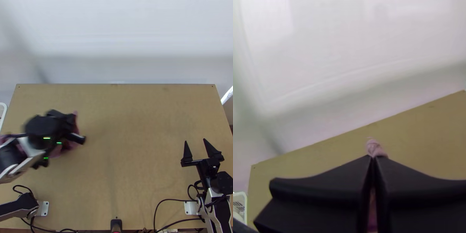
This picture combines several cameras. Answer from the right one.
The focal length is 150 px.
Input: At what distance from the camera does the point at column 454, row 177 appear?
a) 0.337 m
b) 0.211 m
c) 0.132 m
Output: a
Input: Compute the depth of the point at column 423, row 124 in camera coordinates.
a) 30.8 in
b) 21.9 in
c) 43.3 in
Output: b
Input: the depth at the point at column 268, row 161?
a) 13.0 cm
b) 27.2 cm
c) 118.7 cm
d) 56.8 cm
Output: d
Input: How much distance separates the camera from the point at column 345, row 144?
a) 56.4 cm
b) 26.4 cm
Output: a
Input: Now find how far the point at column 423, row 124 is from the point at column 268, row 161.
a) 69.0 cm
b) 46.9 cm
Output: a
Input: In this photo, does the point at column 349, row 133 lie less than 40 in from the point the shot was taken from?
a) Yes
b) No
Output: a
